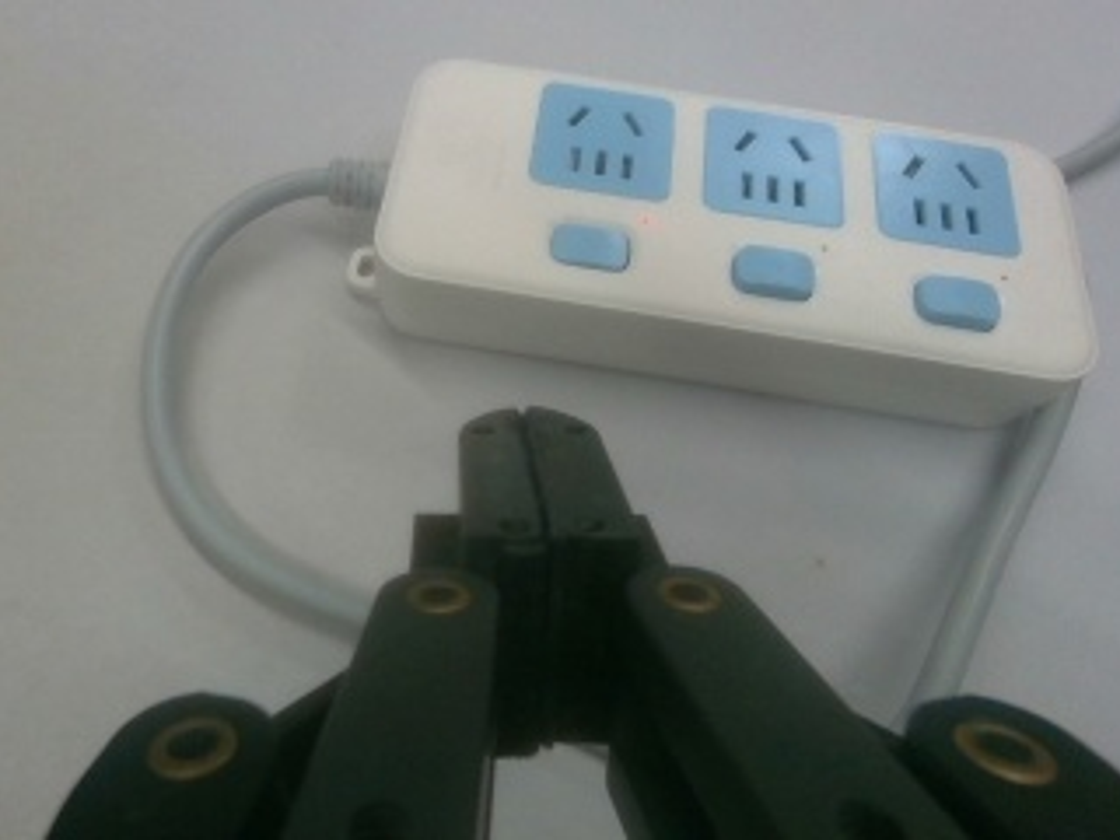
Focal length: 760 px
Prompt: The power strip — real length?
Response: About 164 mm.

Prompt: Jaw opening for the power strip?
Response: About 72 mm.

Prompt: Work out how far the power strip is from the camera's viewpoint.
Response: About 176 mm.

